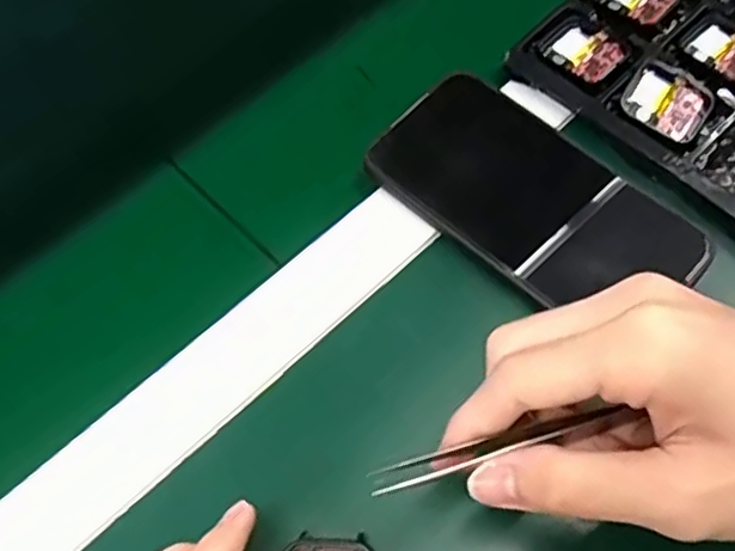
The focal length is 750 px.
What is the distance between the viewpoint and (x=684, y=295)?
22.7 cm

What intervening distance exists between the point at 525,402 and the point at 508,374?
11mm

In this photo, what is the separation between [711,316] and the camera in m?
0.217

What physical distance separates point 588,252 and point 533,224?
0.096 feet

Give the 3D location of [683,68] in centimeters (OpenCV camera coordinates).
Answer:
(16.3, -10.7, 37.4)

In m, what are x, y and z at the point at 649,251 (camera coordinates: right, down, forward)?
(0.131, -0.011, 0.333)

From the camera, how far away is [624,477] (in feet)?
0.712

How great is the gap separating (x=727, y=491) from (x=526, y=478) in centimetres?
6.1

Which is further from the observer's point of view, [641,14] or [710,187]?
[641,14]

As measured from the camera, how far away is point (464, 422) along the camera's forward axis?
248 mm

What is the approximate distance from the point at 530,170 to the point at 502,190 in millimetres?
19

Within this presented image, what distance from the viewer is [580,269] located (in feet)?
1.107

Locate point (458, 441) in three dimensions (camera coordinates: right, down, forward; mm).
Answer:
(31, 56, 248)

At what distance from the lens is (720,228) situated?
1.112ft

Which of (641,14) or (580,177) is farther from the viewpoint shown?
(641,14)

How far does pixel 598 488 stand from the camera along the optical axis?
0.718 ft

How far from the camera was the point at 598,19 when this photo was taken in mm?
402

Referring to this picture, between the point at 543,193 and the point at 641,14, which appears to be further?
the point at 641,14

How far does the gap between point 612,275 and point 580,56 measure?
0.134m

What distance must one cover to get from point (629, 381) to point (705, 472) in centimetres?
3.4

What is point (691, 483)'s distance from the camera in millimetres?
206
